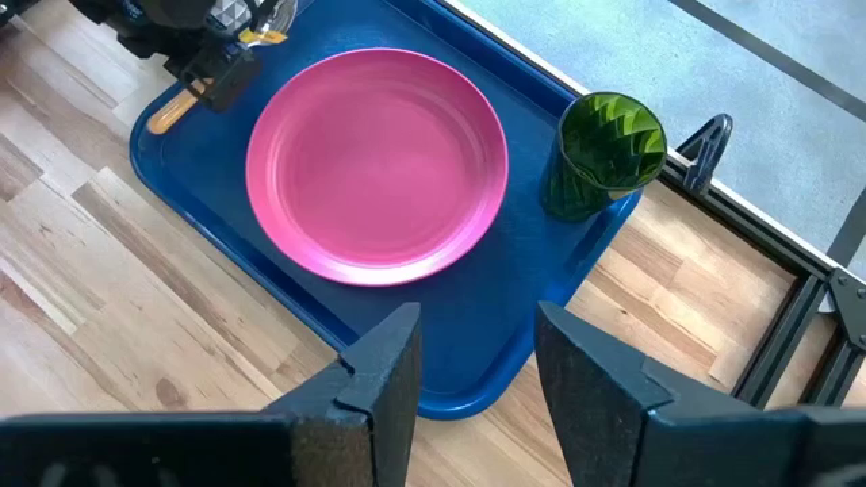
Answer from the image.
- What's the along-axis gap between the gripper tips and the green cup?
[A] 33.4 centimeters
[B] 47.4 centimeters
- A
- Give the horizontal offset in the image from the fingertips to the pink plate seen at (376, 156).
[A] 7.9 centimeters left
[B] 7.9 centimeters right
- A
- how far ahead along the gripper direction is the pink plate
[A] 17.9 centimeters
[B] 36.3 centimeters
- B
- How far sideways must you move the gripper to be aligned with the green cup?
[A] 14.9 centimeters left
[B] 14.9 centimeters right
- B
